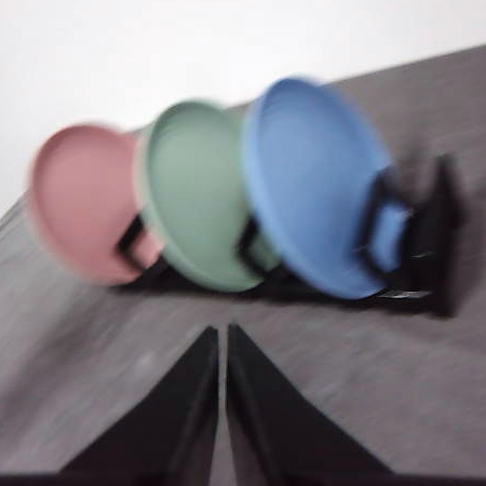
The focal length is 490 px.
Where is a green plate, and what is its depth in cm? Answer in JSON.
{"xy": [188, 172], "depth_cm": 47.8}
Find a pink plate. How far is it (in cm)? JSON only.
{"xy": [83, 205], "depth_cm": 58.3}
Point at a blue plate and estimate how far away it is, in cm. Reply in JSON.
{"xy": [313, 156], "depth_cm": 44.5}
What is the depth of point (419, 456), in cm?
33.4
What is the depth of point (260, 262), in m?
0.483
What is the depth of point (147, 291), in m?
0.595
